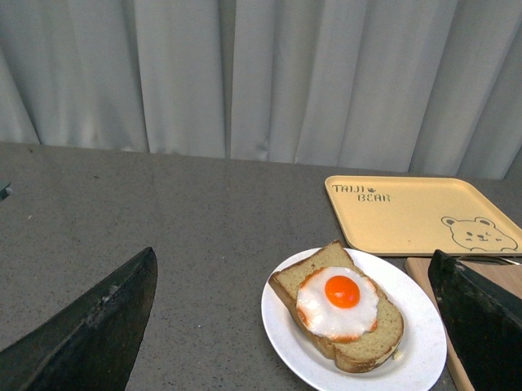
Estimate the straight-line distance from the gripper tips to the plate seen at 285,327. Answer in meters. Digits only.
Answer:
0.278
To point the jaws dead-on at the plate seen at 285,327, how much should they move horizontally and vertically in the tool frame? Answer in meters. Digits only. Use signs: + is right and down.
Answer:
[0.017, 0.228]
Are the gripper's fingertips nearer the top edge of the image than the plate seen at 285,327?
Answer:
yes
